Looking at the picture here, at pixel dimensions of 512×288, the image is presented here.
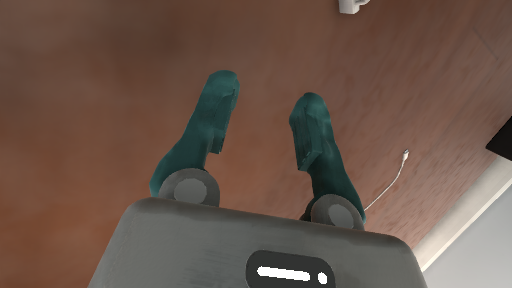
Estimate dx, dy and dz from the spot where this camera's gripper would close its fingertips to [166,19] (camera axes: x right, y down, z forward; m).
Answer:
(-0.063, -0.055, 0.018)

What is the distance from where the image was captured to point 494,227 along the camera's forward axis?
1.044 metres

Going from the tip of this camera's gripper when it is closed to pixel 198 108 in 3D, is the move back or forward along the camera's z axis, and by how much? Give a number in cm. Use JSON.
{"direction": "back", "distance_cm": 2.7}

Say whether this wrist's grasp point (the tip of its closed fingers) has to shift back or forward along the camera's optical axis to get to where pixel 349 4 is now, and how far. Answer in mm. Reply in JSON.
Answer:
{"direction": "forward", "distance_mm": 63}

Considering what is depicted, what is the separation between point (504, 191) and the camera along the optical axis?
3.351ft

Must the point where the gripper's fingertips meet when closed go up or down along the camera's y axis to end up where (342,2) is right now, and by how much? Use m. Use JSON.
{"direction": "up", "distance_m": 0.098}

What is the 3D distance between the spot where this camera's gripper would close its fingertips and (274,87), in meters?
0.091

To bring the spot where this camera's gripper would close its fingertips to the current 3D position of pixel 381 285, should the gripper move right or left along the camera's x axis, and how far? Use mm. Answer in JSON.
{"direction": "right", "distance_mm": 22}

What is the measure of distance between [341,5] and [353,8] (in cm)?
1.3

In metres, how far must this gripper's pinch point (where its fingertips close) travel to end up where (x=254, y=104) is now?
0.086

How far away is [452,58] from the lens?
33.9 cm

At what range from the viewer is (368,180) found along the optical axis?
0.432 m

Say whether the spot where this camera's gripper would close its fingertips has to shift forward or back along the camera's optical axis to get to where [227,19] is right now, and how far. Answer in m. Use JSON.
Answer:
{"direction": "forward", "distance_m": 0.035}

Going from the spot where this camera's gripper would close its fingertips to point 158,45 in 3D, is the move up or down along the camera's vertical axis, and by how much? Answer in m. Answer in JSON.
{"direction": "up", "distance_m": 0.041}

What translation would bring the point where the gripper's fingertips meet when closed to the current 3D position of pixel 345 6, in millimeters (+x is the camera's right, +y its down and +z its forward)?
(72, -95, 67)

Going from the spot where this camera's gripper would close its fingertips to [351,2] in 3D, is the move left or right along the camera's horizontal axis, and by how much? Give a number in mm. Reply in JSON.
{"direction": "right", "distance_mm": 74}

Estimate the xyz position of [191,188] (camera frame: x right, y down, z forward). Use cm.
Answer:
(-2.0, 1.4, 6.6)

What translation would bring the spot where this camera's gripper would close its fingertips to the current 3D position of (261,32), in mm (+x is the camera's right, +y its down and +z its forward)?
(-1, -64, 52)
